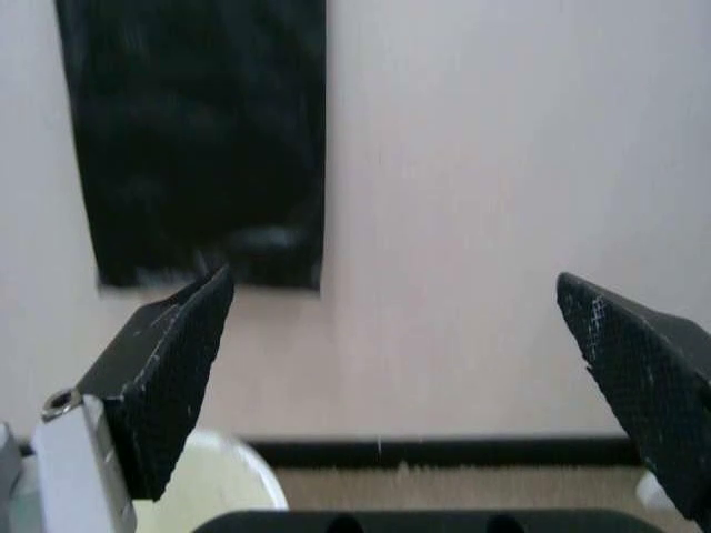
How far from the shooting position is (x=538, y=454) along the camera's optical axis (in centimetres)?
65.2

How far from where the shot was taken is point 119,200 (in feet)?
1.598

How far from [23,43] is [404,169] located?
548 mm

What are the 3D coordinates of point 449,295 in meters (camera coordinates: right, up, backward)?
(0.157, -0.036, -0.586)

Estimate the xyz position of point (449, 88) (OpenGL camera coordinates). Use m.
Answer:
(0.136, 0.186, -0.504)

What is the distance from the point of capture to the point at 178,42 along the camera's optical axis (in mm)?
452

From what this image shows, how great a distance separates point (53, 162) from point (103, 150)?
0.460 feet

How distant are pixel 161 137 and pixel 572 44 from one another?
22.11 inches

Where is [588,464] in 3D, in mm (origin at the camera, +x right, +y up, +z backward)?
(429, -271, -649)

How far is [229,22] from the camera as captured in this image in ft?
1.474

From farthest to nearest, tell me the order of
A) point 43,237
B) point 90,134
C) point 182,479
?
point 43,237, point 90,134, point 182,479

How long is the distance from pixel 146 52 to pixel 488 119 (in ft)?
1.513

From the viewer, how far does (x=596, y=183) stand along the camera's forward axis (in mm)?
535

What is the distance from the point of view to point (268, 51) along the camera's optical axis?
460 mm

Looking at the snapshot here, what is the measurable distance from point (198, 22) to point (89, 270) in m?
0.358

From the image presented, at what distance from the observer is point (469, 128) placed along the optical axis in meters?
0.517

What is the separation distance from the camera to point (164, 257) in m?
0.513

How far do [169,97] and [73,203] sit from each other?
23.4cm

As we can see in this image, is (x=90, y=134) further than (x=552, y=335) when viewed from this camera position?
No

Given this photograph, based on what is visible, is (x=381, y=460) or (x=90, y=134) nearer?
(x=90, y=134)

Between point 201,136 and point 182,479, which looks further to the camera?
point 201,136

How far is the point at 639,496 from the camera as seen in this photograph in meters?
0.612

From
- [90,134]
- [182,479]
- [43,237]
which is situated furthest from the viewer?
[43,237]
